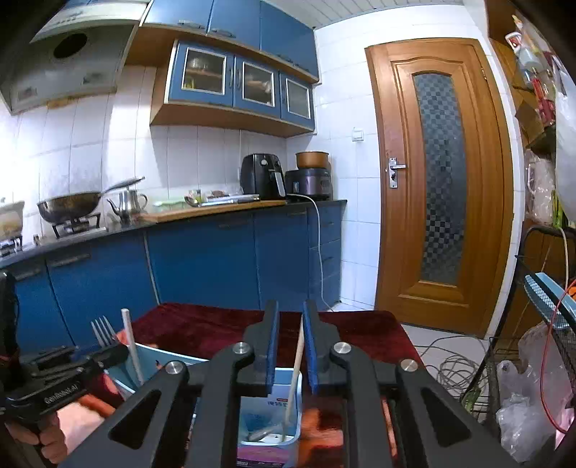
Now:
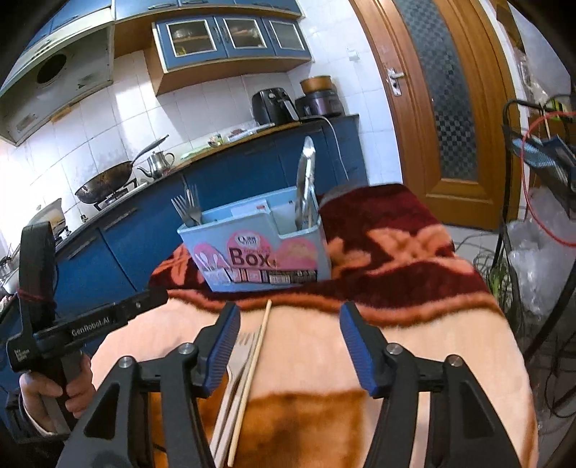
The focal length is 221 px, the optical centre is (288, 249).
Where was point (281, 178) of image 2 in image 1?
[251, 259]
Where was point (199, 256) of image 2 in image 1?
hidden
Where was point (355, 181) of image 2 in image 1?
[327, 271]
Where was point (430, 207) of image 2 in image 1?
[402, 307]
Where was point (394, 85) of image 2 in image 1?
[392, 177]
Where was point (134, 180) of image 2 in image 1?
[98, 215]
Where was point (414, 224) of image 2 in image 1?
hidden
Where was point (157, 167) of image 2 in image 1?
[127, 208]
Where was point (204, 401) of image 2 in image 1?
out of view
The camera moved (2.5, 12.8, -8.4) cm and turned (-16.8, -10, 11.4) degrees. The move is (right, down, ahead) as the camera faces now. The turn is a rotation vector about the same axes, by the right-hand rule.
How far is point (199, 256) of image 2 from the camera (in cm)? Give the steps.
In image 1: hidden, so can't triangulate
Depth ≈ 29.1 cm
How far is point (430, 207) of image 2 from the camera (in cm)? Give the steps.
In image 1: (402, 307)
Lens distortion: too large to triangulate
Depth ≈ 122.2 cm
